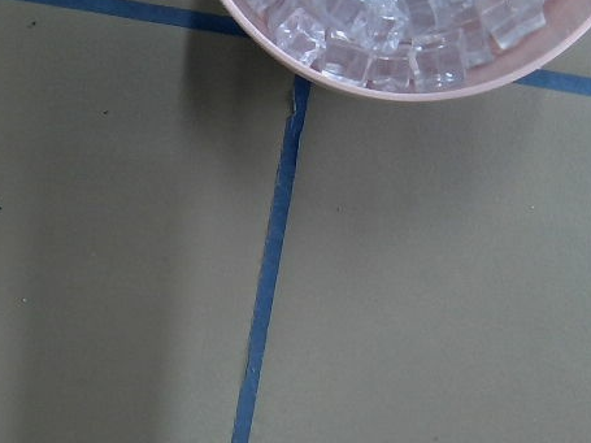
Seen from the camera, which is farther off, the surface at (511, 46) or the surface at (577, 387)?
the surface at (577, 387)

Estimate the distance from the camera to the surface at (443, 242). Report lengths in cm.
36.1 centimetres

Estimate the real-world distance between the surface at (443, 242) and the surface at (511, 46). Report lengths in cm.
11.5 centimetres

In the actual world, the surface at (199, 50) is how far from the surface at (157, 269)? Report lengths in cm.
13.0 centimetres

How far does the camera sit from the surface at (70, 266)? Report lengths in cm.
34.8 centimetres

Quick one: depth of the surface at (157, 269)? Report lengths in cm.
35.1 centimetres

